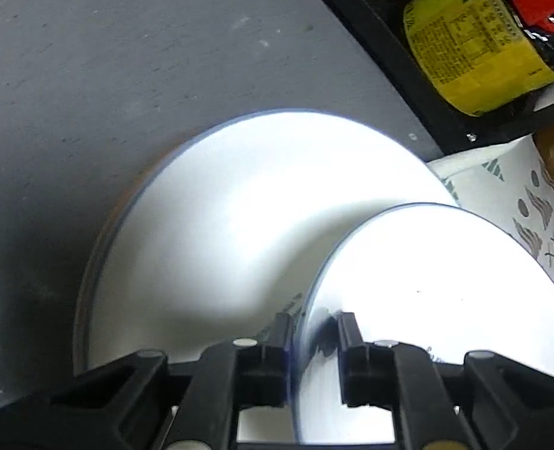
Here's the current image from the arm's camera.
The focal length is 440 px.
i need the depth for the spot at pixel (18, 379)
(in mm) Somewhere near 143mm.
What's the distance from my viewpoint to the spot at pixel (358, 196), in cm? About 18.3cm.
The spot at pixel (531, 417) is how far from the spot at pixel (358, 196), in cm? Approximately 13.2cm.
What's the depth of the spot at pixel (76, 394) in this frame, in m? It's 0.078m away.
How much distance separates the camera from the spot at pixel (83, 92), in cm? About 17.8cm.
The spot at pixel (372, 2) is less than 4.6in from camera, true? No.
